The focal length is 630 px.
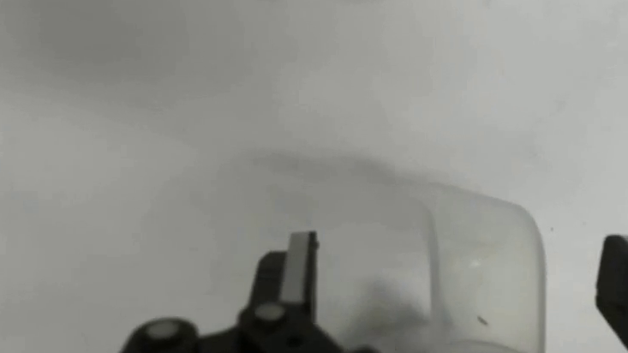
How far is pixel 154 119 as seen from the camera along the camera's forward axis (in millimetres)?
221

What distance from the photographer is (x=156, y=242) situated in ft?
0.716

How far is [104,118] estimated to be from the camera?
220mm

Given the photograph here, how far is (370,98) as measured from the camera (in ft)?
0.749

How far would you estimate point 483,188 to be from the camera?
22.9 centimetres

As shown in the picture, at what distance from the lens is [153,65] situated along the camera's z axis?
222mm

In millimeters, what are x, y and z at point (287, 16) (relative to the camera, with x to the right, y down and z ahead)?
(-9, -57, 228)

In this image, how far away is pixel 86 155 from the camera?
21.9 centimetres

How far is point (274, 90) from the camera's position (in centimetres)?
22.5

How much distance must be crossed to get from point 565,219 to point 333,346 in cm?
15.4

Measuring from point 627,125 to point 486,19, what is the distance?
0.223 feet

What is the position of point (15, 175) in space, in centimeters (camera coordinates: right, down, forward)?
(-10.0, 0.0, 21.6)

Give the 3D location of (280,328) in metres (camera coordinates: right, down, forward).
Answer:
(-0.006, 0.028, 0.115)

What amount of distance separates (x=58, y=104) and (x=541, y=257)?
0.586 feet

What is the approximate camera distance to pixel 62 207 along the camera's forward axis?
21.7cm

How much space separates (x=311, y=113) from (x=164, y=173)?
5.5 cm

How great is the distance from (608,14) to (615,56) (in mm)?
16

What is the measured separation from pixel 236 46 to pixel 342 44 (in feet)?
0.125
